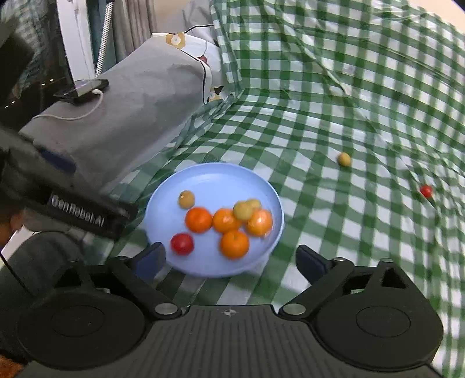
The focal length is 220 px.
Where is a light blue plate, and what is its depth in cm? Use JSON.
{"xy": [217, 185], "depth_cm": 35.7}
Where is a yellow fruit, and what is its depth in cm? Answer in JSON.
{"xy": [243, 210], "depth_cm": 29.1}
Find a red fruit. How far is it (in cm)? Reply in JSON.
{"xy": [181, 242], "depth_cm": 27.2}
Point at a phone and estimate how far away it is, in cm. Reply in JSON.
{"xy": [78, 92], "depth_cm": 28.7}
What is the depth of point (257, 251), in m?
0.28
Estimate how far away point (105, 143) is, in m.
0.32
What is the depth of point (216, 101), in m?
0.52
